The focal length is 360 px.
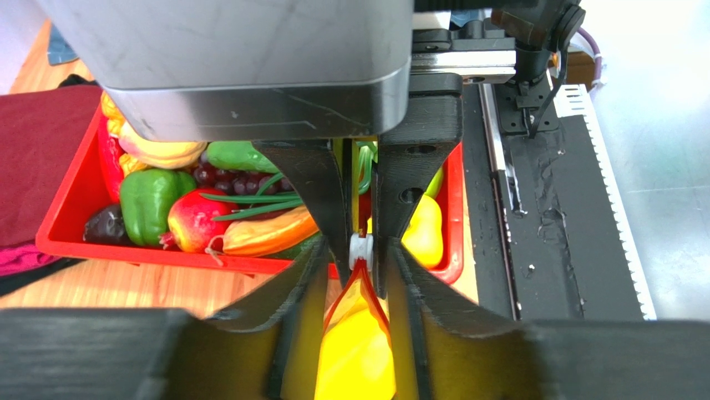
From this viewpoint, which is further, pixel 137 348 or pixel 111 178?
pixel 111 178

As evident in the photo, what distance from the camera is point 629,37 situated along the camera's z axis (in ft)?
1.60

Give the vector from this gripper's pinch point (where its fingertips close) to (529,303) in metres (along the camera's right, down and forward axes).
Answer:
(0.175, 0.084, 0.220)

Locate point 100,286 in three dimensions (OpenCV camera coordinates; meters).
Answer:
(-0.311, 0.099, 0.428)

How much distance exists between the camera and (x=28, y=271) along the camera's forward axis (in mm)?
440

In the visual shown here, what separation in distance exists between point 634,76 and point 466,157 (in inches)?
9.73

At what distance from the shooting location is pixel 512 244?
1.297ft

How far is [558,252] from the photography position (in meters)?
0.39

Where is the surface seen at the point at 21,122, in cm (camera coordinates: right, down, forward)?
(-46.8, -11.2, 49.3)

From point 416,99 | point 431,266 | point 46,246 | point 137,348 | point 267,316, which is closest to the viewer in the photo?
point 137,348

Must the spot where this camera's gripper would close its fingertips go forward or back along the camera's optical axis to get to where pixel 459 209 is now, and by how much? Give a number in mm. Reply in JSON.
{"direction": "forward", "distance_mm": 186}

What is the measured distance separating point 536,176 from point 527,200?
3.3 centimetres

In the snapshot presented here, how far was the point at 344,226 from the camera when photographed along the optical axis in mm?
145

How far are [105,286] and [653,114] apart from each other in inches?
27.51

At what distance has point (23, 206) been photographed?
42.6cm

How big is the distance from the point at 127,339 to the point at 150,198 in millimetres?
411

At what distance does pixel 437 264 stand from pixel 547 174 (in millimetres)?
200

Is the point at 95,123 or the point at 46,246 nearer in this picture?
the point at 46,246

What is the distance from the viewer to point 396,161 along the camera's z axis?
117 mm

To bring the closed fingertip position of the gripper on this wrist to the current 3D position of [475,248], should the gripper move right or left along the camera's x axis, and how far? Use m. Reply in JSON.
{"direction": "right", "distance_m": 0.131}

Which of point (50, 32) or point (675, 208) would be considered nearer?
point (675, 208)

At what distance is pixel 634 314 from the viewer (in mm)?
351

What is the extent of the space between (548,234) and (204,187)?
0.39m

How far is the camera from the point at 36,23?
63.7 cm

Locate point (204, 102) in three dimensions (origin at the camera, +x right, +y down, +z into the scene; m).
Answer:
(-0.034, -0.022, 0.079)

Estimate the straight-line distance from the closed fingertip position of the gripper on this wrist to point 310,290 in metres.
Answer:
0.06

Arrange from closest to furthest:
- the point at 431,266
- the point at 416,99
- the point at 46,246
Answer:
the point at 416,99 < the point at 431,266 < the point at 46,246
